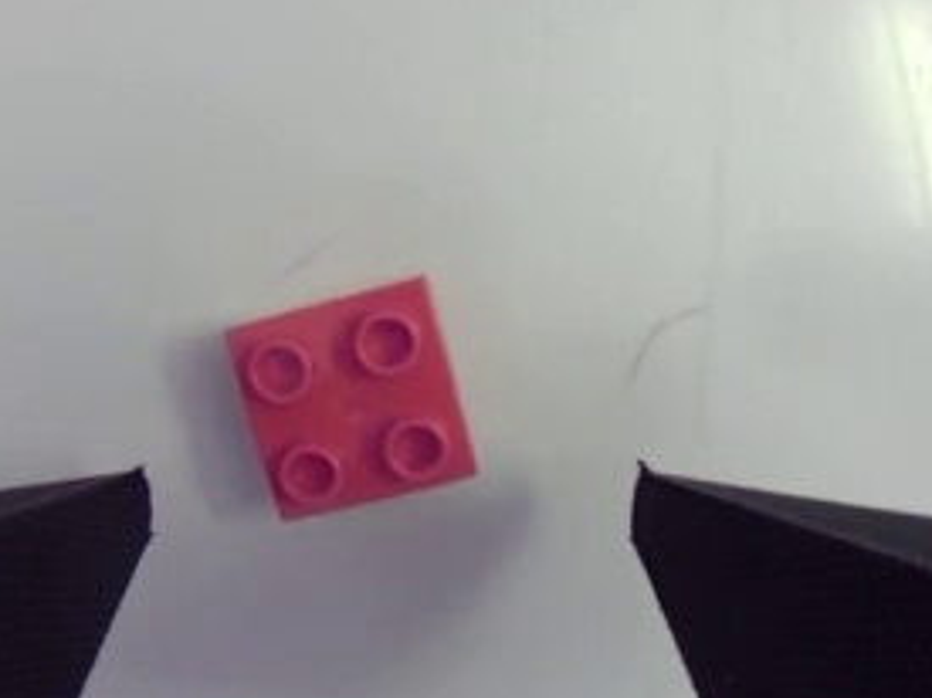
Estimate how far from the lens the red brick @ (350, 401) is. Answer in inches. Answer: Maybe 4.6 in.
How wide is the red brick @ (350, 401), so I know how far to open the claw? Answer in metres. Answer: 0.033 m or so.
